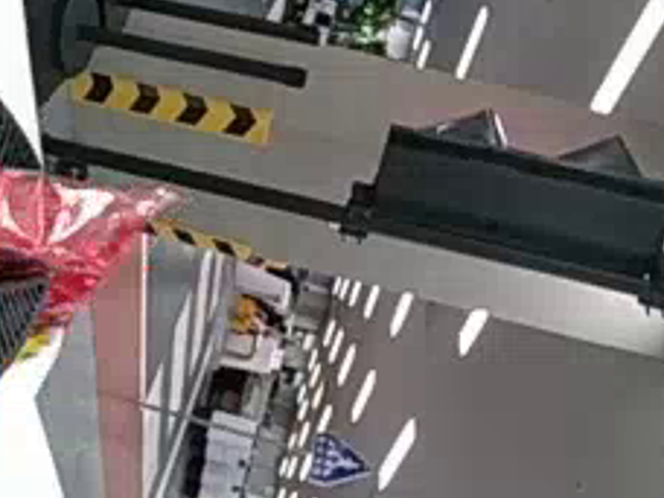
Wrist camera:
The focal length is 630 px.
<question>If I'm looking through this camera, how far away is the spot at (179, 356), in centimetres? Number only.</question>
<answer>688.9</answer>
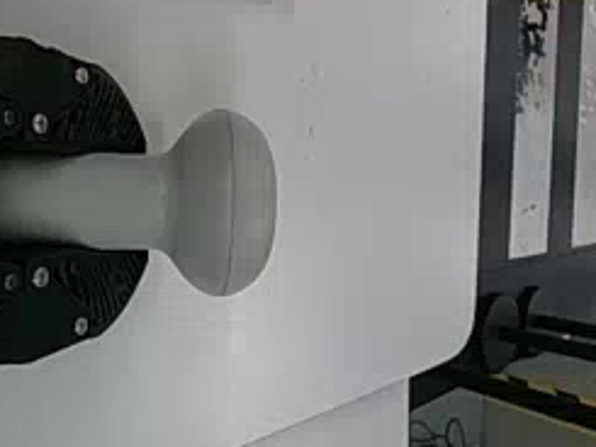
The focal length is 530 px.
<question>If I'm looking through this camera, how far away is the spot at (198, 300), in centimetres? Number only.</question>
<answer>27.7</answer>
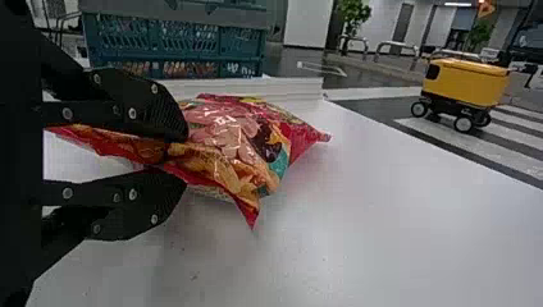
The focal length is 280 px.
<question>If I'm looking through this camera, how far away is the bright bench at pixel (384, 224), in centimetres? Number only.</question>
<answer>23.0</answer>
